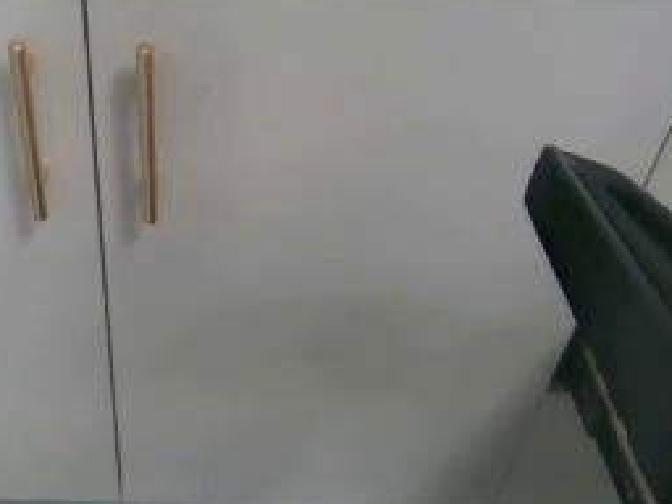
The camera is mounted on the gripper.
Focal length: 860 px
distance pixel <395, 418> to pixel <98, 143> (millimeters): 399
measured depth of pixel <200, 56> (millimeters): 511
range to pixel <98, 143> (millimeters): 547
